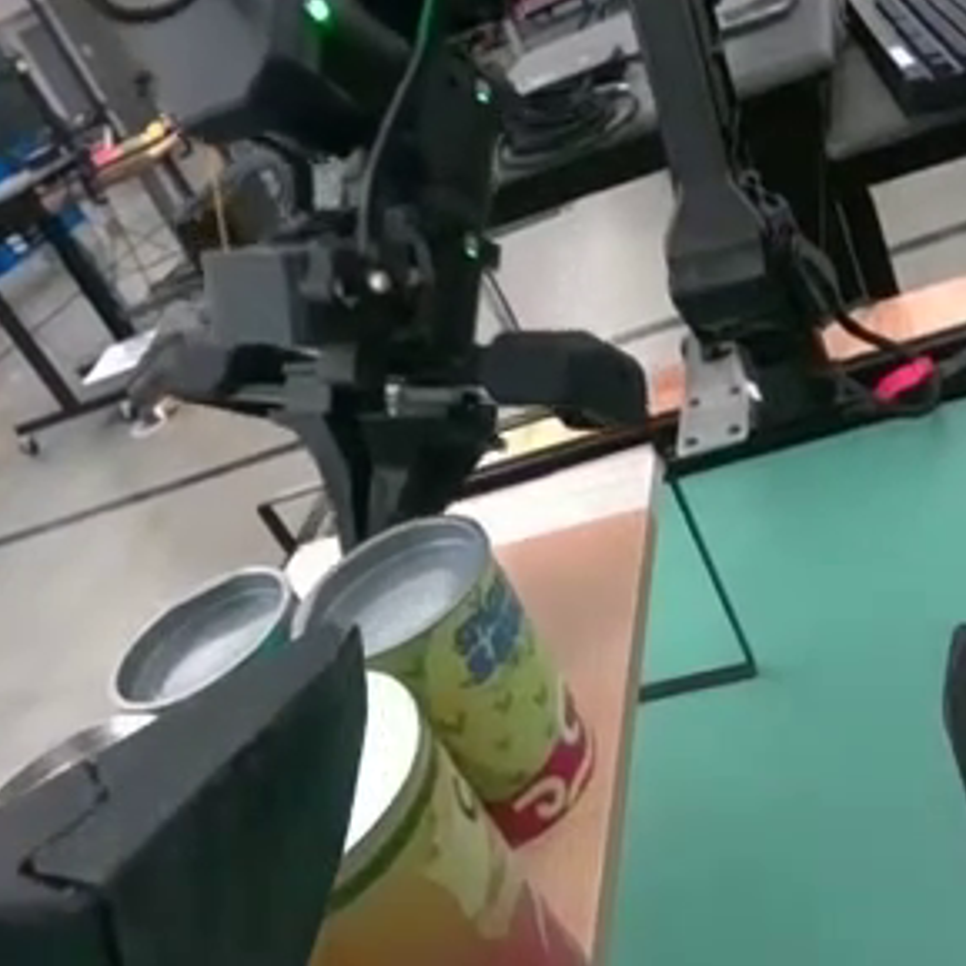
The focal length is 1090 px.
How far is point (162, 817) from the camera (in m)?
0.066
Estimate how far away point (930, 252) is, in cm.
274.5
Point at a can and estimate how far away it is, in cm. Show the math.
Position in the image: (422, 589)
Endpoints: (359, 550), (588, 775)
Size in the image = sqrt((588 - 359)^2 + (775 - 550)^2) = 321 px
Physical size: about 10.0 cm
Depth = focal length * physical size / size in the image = 1090 * 10.0 / 321 = 34.0 cm
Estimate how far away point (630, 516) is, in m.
0.455
